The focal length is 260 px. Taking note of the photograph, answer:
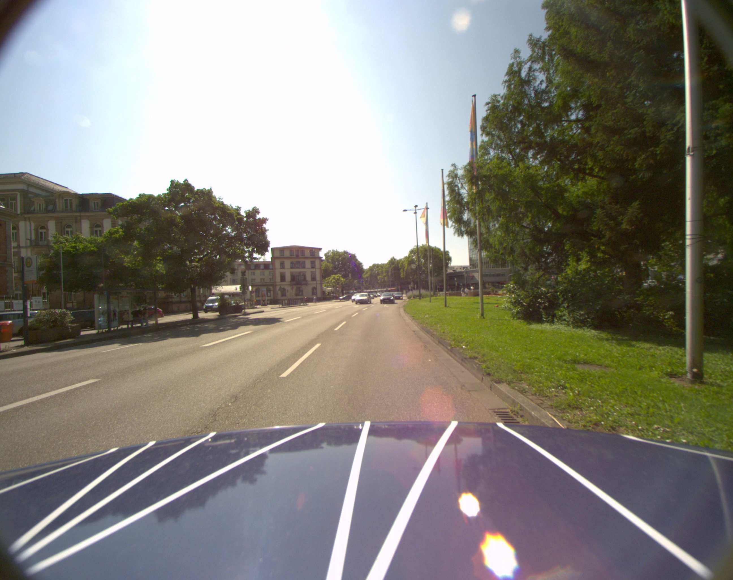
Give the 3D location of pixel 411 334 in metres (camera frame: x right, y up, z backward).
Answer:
(1.71, -1.61, -10.01)

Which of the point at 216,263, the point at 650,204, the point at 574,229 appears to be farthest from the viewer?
the point at 216,263

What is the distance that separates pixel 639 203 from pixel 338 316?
48.8 feet

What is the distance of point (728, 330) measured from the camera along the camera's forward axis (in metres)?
6.32

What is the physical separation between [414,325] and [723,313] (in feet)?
28.5

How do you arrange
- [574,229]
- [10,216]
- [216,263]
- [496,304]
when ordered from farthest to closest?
[10,216] > [216,263] > [496,304] > [574,229]

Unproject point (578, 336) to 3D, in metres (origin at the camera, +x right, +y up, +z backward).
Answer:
(5.95, -1.24, -7.26)

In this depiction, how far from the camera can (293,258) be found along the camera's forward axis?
247ft

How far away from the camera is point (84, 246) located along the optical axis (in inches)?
1149

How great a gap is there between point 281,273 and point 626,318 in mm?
74086

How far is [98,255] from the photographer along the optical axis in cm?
2945

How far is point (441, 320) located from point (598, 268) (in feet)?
20.5

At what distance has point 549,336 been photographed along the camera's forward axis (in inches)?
296

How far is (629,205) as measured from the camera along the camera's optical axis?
6786mm

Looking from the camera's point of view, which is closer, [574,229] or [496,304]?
[574,229]

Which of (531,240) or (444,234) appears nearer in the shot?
(531,240)

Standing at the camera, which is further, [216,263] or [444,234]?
[216,263]

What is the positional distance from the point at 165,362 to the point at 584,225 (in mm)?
12289

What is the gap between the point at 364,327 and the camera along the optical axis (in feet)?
40.2

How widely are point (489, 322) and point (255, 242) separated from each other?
17.7 meters

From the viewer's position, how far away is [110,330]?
1346 cm

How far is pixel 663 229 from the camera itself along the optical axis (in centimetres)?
665

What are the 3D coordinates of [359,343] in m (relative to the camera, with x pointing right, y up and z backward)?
(-0.29, -1.68, -8.61)
